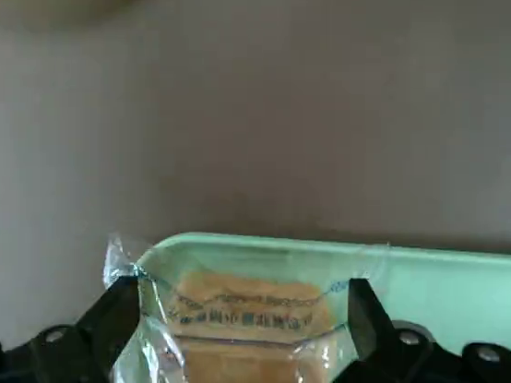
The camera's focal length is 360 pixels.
Where is the green tray seen at [469, 297] vertically relative to where my hand is pointing, in the wrist camera image, in centimeters? Format: JSON Use signs: + is up.
Answer: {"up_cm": -1.6}
Operator check: the green tray seen at [469, 297] left or right of TCP? Format: JSON
Answer: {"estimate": "right"}
